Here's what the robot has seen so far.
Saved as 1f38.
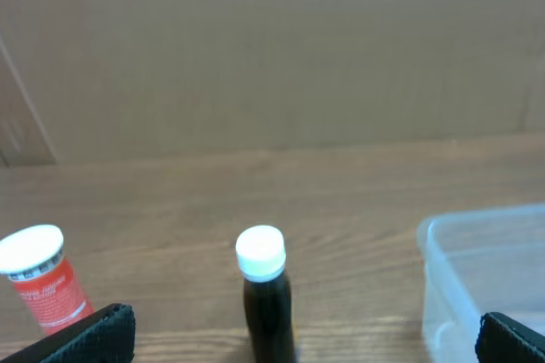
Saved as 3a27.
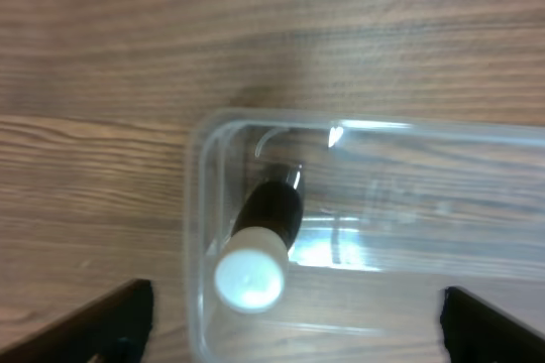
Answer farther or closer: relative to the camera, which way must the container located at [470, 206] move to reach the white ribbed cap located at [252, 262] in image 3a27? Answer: closer
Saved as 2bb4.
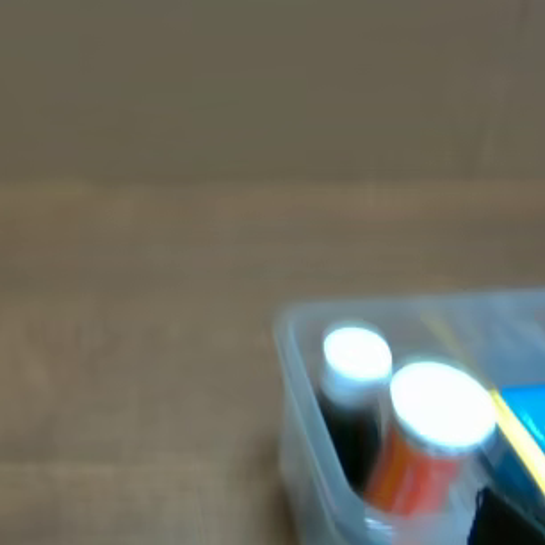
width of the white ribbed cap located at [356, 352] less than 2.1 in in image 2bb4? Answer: yes
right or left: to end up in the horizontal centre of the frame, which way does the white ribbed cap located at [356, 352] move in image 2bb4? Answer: left
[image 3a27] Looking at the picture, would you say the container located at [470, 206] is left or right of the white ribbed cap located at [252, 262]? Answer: right
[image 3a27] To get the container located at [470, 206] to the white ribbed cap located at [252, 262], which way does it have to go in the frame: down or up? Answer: down
